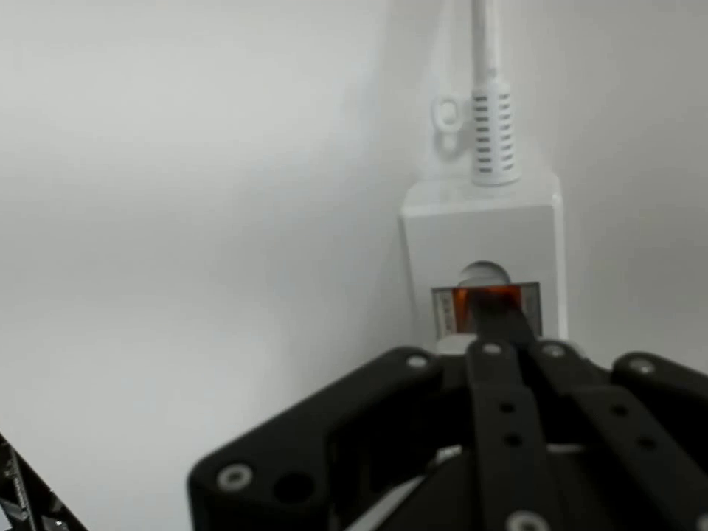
1. Check whether the camera can see a switch.
Yes.
2. Camera distance of the ribbed sleeve? Answer in meters. If something is missing from the image, reply "can't see it".
0.159
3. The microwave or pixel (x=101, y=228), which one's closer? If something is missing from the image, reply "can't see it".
can't see it
4. Straight-line distance, pixel (x=617, y=80) to pixel (x=40, y=431)? Answer in meters.
0.319
